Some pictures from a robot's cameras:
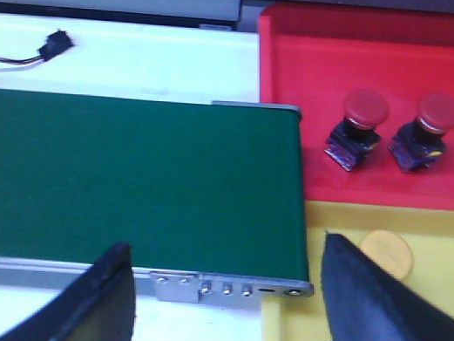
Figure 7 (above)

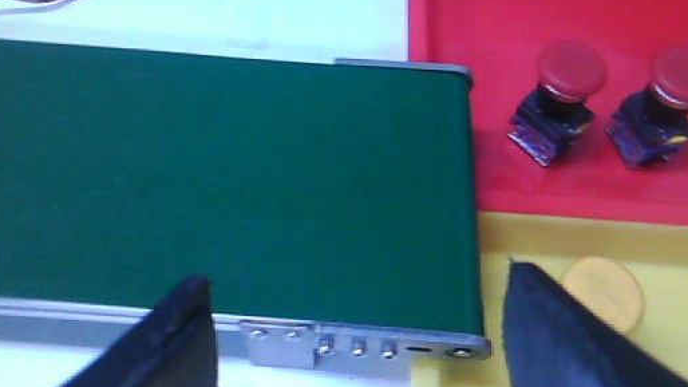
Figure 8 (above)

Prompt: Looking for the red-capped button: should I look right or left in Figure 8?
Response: right

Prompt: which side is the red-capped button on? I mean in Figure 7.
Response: right

